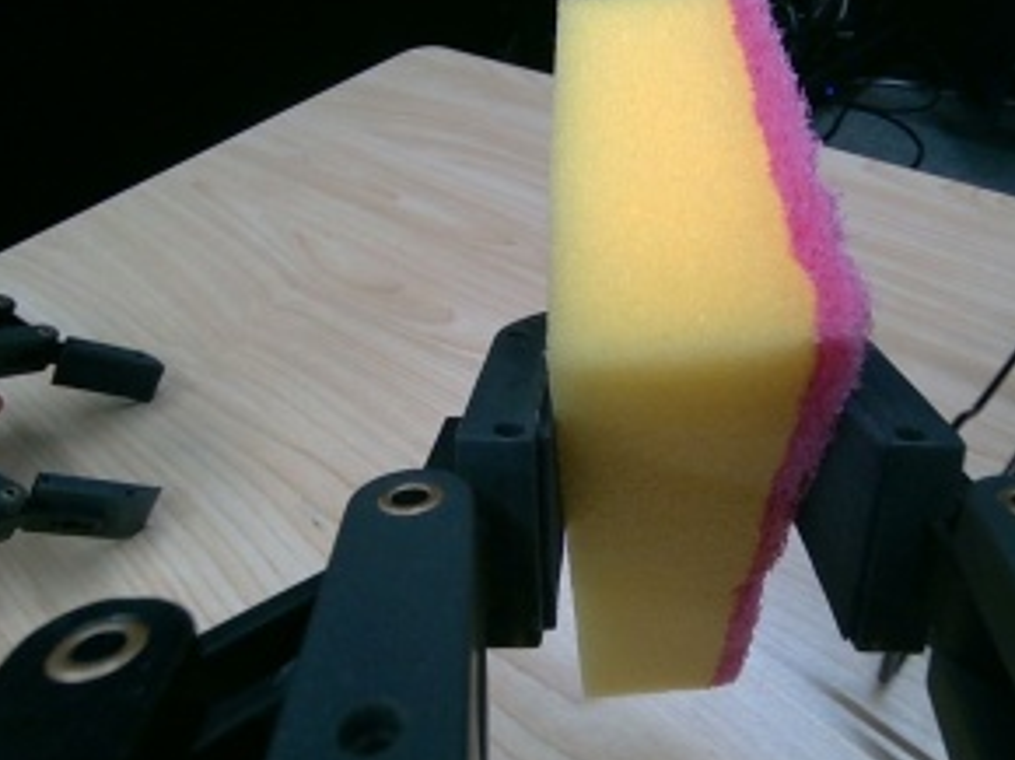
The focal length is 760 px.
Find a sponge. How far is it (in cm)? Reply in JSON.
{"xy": [705, 285], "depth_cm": 7.5}
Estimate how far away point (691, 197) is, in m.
0.081
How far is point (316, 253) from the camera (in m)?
0.434
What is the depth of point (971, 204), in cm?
40.5
